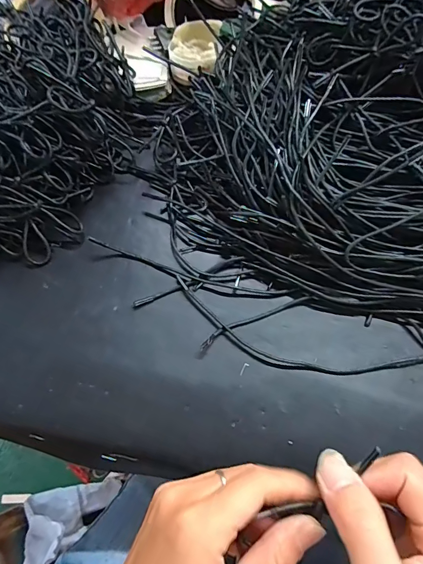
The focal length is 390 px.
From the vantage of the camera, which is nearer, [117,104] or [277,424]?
[277,424]

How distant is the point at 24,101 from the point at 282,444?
313 millimetres

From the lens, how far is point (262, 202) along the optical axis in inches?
11.59

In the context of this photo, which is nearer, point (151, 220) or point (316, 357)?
point (316, 357)

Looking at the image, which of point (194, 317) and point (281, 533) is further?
point (194, 317)

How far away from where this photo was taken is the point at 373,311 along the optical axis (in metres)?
0.297

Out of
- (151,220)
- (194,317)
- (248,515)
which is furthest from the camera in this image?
(151,220)

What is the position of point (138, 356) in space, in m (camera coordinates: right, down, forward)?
(-0.053, 0.054, 0.282)

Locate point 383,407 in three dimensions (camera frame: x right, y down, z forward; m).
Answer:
(0.122, 0.089, 0.274)

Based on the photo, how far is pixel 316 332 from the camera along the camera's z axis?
0.966 feet

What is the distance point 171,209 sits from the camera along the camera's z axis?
0.317 metres

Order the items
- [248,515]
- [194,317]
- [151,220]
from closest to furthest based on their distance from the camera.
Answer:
[248,515] → [194,317] → [151,220]

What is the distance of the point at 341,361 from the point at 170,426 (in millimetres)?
133

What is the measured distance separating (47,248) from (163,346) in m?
0.121

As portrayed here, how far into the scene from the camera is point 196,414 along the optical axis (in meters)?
0.268

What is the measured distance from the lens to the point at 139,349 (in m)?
0.284

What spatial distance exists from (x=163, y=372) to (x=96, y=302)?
75mm

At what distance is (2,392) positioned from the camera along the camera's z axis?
0.271 metres

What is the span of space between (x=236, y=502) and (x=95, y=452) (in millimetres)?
131

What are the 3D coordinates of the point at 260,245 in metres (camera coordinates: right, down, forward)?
(0.039, -0.028, 0.302)

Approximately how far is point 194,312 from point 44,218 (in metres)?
0.138

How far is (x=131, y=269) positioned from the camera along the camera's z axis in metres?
0.307

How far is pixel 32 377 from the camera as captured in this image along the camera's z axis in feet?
0.898
